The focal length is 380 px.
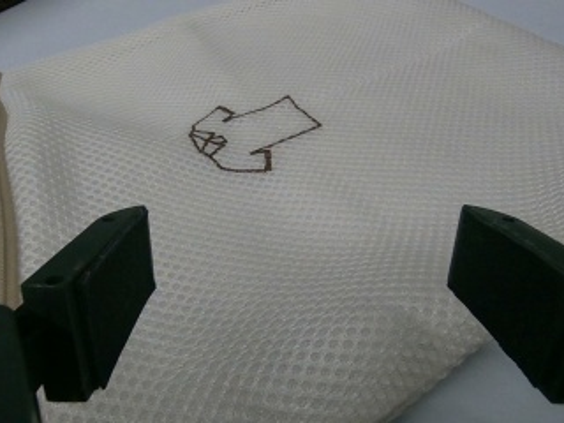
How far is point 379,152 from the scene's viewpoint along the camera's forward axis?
19.1 centimetres

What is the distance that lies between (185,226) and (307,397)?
0.284 ft

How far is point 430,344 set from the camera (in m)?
0.124

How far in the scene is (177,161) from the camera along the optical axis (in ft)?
0.622

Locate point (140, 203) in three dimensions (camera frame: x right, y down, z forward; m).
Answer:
(-0.064, -0.004, 0.171)

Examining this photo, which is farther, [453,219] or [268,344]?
[453,219]

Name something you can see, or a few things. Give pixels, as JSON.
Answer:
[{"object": "cream mesh bag", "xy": [265, 231]}]

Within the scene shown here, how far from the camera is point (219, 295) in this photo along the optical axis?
14.4 centimetres

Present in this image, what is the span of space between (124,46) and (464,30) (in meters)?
0.232

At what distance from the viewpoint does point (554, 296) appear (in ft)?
0.232

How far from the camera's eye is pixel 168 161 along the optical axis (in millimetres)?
189

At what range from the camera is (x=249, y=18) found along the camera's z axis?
0.287 metres

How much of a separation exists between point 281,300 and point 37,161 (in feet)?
0.398

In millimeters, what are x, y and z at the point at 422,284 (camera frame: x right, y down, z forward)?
(50, 26, 138)

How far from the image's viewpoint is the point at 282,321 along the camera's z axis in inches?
5.23

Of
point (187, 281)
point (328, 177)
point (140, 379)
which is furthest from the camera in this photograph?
point (328, 177)

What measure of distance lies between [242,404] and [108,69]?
9.15 inches

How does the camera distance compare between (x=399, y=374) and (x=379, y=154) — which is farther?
(x=379, y=154)
